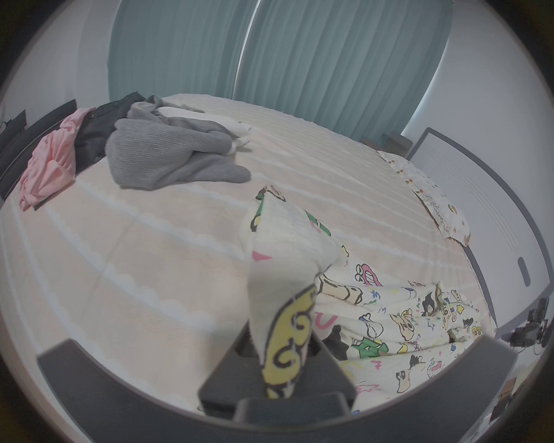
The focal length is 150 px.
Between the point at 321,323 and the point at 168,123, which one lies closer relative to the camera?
the point at 321,323

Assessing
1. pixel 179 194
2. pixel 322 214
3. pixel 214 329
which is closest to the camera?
pixel 214 329

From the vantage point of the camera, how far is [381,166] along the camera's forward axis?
2.276ft

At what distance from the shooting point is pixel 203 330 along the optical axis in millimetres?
102

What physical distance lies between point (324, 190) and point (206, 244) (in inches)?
9.73

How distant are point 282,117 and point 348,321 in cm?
96.9

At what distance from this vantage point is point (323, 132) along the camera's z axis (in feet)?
2.559

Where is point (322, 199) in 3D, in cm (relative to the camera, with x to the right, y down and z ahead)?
(8.8, -4.1, 27.3)

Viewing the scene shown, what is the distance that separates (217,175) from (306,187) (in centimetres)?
16.6

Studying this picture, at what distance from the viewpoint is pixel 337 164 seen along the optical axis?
1.452 feet

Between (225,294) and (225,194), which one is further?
(225,194)

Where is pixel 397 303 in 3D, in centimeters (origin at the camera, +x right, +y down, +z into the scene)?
(13.6, 9.2, 12.5)

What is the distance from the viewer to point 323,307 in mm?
115

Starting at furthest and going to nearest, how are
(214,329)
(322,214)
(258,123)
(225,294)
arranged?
(258,123), (322,214), (225,294), (214,329)

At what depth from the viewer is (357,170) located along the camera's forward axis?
0.477m

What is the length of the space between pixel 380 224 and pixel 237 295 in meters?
0.309

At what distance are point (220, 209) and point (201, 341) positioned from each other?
0.495 feet

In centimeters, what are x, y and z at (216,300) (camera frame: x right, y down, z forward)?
(-5.4, 7.2, 12.2)

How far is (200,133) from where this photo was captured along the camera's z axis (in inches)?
7.48

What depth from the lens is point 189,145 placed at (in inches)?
7.06

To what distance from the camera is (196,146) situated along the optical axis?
0.189m

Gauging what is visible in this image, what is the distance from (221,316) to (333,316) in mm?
97
